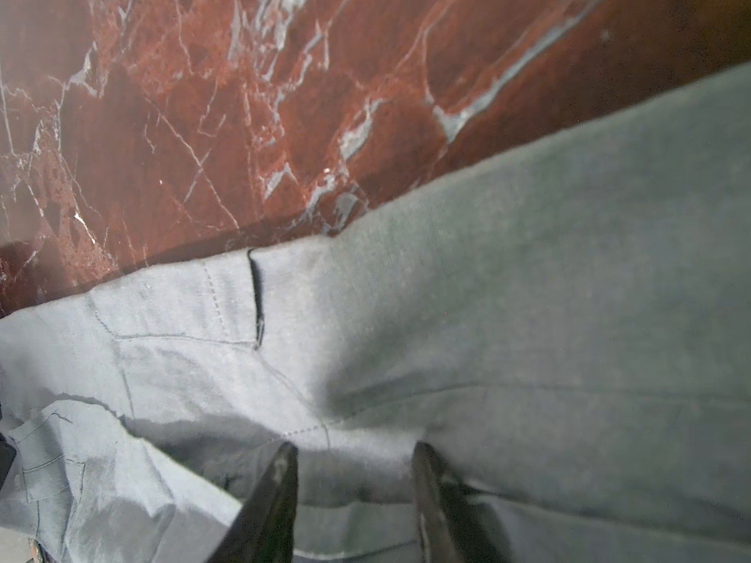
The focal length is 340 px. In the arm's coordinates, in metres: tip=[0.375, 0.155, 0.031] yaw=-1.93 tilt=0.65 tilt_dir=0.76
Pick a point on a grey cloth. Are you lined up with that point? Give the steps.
Grey cloth: at (581, 315)
Spot straight below the gripper: (362, 440)
Gap right in the picture ≈ 0.050 m
Gap up in the picture ≈ 0.046 m
Picture right, in the arm's axes = (cos(yaw), sin(yaw)) = (cos(-1.93), sin(-1.93)) = (-0.352, -0.936)
Picture up, in the arm's axes = (-sin(yaw), cos(yaw)) = (0.936, -0.352)
Move = gap right × picture right + gap up × picture up = 0.050 × (-0.352, -0.936) + 0.046 × (0.936, -0.352) = (0.025, -0.063) m
New position = tip + move = (0.375, 0.155) + (0.025, -0.063) = (0.400, 0.092) m
Length of the move = √(0.025² + (-0.063)²) = 0.068 m
Lined up (within 0.02 m)? 0.068 ≥ 0.02, so no
